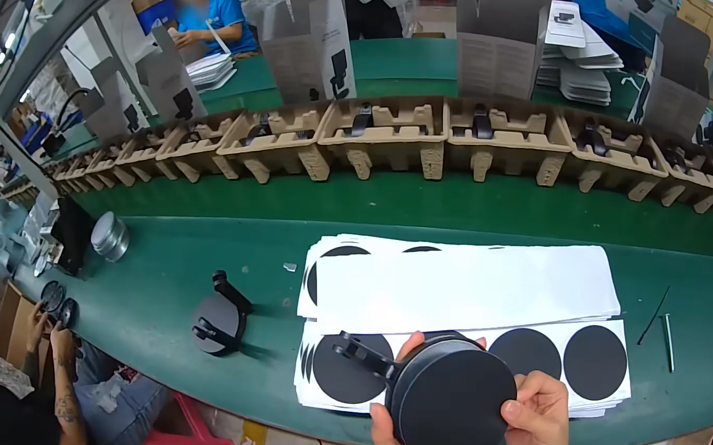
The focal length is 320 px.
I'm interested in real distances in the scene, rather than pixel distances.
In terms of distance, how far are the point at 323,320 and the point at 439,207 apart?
314mm

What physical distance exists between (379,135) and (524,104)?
0.983ft

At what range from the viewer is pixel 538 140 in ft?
1.501

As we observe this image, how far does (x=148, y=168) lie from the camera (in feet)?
2.557

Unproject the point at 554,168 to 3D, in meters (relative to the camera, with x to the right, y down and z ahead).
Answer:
(0.346, -0.105, 0.487)

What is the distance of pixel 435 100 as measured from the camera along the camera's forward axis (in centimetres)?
56.0

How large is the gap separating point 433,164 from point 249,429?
3.822 feet

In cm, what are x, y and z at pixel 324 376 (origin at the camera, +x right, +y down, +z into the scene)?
(-4.0, 17.5, 33.6)

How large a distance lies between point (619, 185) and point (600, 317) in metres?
0.347

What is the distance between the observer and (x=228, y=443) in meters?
0.969

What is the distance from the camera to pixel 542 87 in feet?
2.463

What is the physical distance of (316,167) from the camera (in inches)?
23.37

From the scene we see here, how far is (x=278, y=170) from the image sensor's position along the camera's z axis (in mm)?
668

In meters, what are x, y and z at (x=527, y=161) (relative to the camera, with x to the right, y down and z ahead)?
(0.310, -0.120, 0.523)

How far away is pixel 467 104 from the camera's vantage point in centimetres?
55.3

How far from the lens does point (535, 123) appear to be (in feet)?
1.685

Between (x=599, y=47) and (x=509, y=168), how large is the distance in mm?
501

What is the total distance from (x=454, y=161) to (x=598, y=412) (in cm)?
47.2
